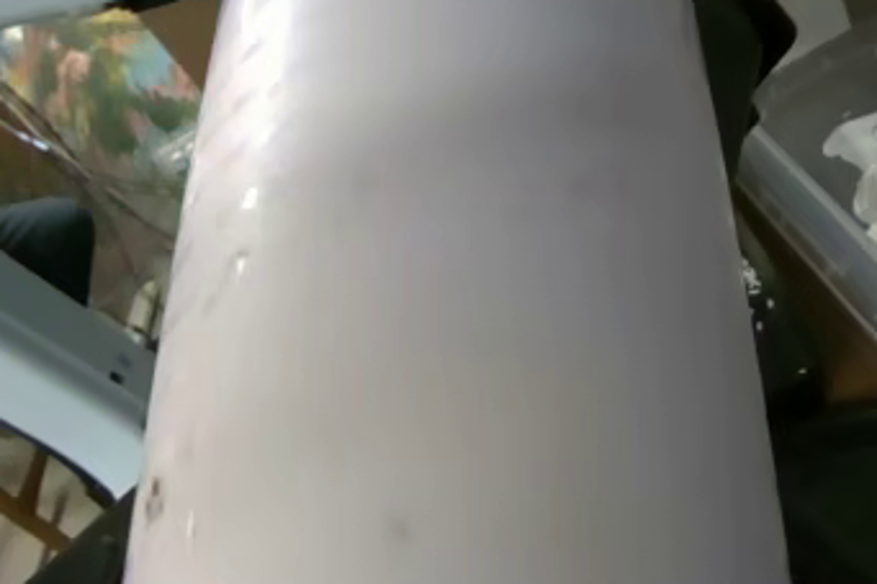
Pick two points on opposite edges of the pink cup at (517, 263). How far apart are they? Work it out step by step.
Actual span ~ 6.0 cm
Edge pixels: (173, 263), (739, 263)
Span in the image = 739 - 173 = 566 px
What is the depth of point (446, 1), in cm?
8.8
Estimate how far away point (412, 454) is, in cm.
6.3
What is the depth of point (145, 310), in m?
2.59
